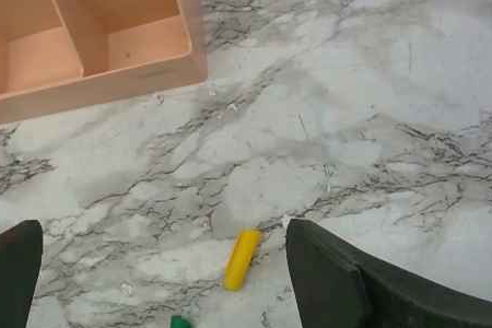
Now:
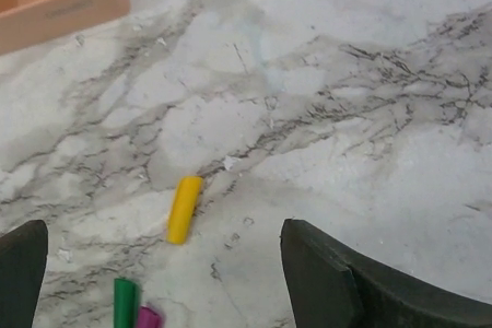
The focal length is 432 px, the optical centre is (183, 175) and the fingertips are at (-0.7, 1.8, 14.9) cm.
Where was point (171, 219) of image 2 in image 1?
[229, 266]
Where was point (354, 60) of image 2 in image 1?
[409, 139]
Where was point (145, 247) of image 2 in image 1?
[203, 290]
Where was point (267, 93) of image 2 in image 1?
[326, 161]
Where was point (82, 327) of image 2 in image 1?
out of view
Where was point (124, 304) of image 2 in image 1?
out of view
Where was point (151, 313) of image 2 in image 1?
out of view
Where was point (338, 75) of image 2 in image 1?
[393, 151]
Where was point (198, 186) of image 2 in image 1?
[256, 239]
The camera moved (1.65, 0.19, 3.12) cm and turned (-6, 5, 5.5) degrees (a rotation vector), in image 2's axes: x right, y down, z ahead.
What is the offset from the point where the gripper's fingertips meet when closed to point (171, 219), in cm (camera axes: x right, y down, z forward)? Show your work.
Match in image 1: (229, 266)
Lens distortion: small
Without the rotation = (229, 266) rotated by (6, -5, -5.5) degrees = (197, 216)
Parallax in x = 197 - 171 = 26 px
Pixels from centre = 197 - 183 = 14 px
Depth = (focal length · move right - pixels from centre · move ahead) / parallax = (432 · 1.65 - 14 · 3.12) / 26 = (712.8 - 43.68) / 26 = 669.12 / 26 = 25.7 cm
Right of the camera = (x - centre x) · depth / focal length = (171 - 183) · 25.7 / 432 = -0.7 cm
Down from the camera = (y - centre y) · depth / focal length = (219 - 175) · 25.7 / 432 = 2.6 cm
Offset = (right, down, depth) - fingertips = (-0.7, 2.6, 25.7) - (-0.7, 1.8, 14.9) = (0.0, 0.8, 10.8) cm
Between the fingers? no
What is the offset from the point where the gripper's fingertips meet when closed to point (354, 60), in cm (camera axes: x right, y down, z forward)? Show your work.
Match in image 1: (409, 139)
Lens distortion: small
Without the rotation = (409, 139) rotated by (6, -5, -5.5) degrees = (360, 76)
Parallax in y = 76 - 60 = 16 px
Pixels from centre = 76 - 175 = -99 px
Depth = (focal length · move down - pixels from centre · move ahead) / parallax = (432 · 0.19 - (-99) · 3.12) / 16 = (82.08 - (-308.88)) / 16 = 390.96 / 16 = 24.4 cm
Right of the camera ≈ 9.8 cm
Down from the camera ≈ -6.6 cm
Offset = (right, down, depth) - fingertips = (9.8, -6.6, 24.4) - (-0.7, 1.8, 14.9) = (10.5, -8.4, 9.5) cm
Between the fingers? no
